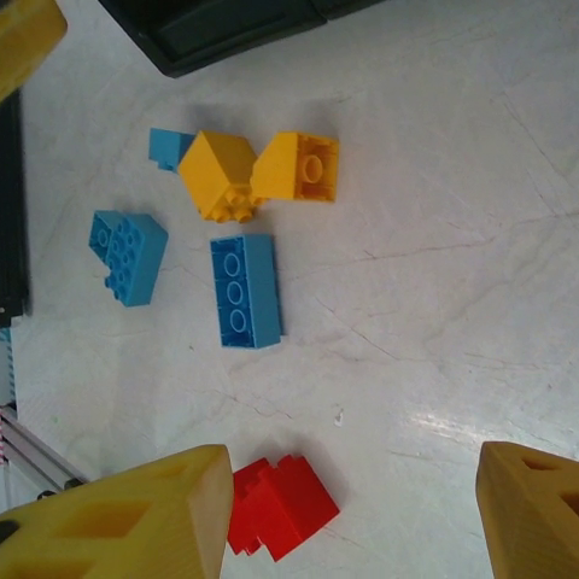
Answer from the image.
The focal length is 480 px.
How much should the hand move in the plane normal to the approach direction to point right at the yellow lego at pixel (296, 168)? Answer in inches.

left by 1.0in, up by 1.0in

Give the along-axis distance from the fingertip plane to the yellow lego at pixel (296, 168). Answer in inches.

about 6.1in

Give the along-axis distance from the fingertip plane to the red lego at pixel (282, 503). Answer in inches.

about 4.3in

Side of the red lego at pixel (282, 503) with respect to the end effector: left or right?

left

